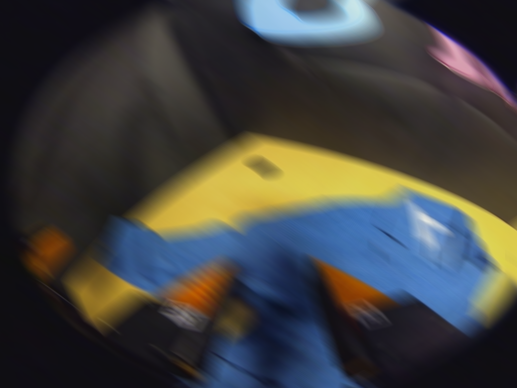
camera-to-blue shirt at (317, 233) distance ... 24.3 centimeters.
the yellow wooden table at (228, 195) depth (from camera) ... 35.4 centimeters.
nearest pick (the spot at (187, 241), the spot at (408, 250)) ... The spot at (408, 250).
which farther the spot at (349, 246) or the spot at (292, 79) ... The spot at (292, 79).
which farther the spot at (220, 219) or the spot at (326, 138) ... The spot at (326, 138).
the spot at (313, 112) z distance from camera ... 36.5 centimeters.
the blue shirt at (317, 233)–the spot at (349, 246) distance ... 5.1 centimeters.
